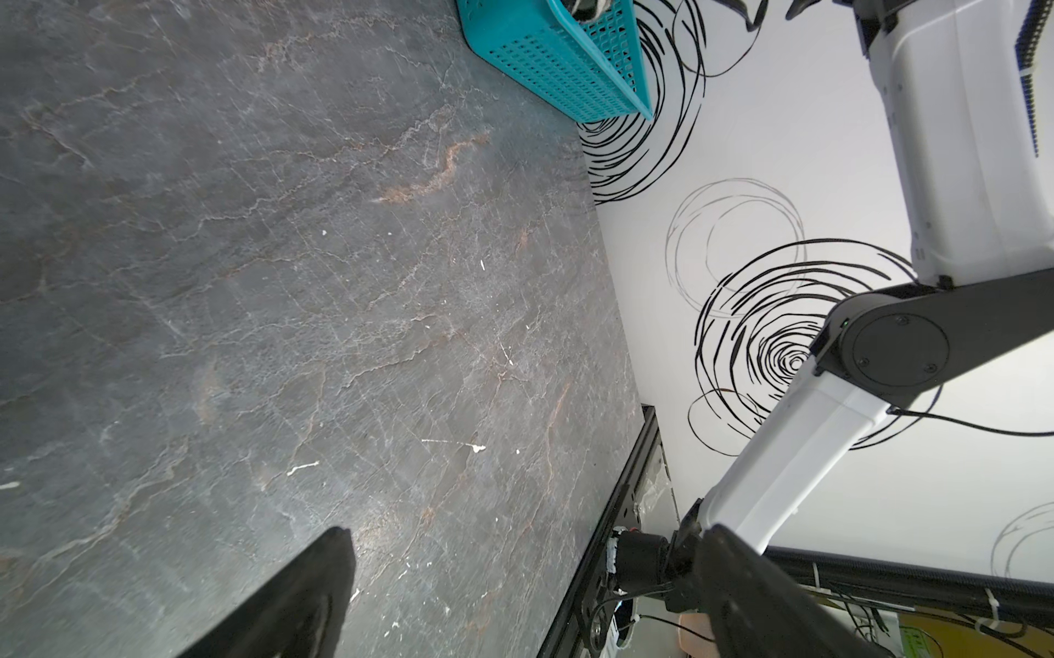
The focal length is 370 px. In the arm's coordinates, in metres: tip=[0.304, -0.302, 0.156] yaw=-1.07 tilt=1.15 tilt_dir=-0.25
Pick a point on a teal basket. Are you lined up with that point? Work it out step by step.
Teal basket: pixel (579, 64)
Going straight down, the gripper lands at: (263, 495)
Offset right in the picture ≈ 0.195 m
Offset up in the picture ≈ 0.375 m
Picture right, in the arm's axes = (cos(yaw), sin(yaw)) = (cos(-1.07), sin(-1.07)) = (0.480, -0.877)
Picture up, in the arm's axes = (-sin(yaw), cos(yaw)) = (0.877, 0.480)
Move = offset right × picture right + offset up × picture up = 0.195 × (0.480, -0.877) + 0.375 × (0.877, 0.480) = (0.422, 0.009) m
Goal = tip + move = (0.304, -0.302) + (0.422, 0.009) = (0.726, -0.293) m
Length of the move = √(0.422² + 0.009²) = 0.422 m
Lined up (within 0.02 m)? 0.422 ≥ 0.02, so no
